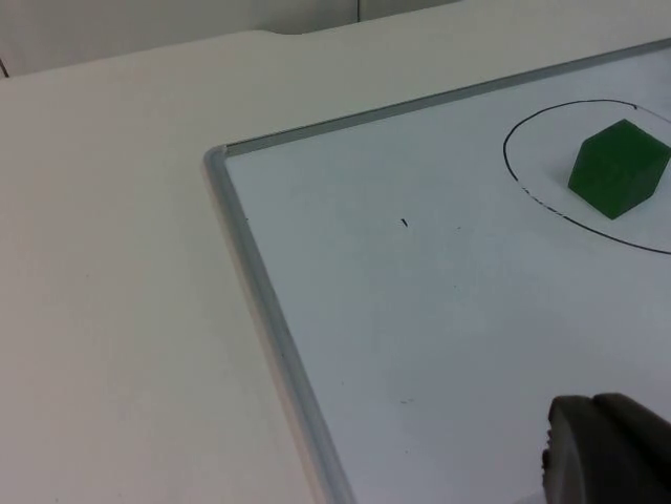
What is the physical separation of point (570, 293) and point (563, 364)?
64 millimetres

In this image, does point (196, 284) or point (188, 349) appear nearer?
point (188, 349)

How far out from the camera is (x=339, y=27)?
2.428 ft

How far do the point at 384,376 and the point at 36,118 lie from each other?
43.6 centimetres

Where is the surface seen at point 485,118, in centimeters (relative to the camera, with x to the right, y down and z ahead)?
(14.0, -13.9, 61.9)

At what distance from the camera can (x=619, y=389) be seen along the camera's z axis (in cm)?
42.7

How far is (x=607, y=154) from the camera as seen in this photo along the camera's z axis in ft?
1.655

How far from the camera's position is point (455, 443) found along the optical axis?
40.2 centimetres

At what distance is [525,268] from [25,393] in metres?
0.366

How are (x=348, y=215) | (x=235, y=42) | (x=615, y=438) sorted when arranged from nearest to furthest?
(x=615, y=438), (x=348, y=215), (x=235, y=42)

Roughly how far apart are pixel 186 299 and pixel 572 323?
28.2 centimetres

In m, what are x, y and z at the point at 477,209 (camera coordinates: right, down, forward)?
(0.115, -0.045, 0.538)

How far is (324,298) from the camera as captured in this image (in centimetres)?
47.9

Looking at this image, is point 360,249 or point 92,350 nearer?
point 92,350

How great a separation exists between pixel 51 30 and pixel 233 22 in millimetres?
192

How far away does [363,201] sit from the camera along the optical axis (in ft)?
1.792

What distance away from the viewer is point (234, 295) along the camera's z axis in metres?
0.483

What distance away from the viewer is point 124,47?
717 millimetres

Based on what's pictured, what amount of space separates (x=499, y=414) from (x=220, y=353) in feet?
0.629

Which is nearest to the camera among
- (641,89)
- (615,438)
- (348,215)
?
(615,438)

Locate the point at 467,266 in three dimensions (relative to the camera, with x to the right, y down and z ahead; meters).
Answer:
(0.098, 0.002, 0.497)

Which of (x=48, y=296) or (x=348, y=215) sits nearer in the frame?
(x=48, y=296)

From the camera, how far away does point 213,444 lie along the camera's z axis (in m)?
0.404
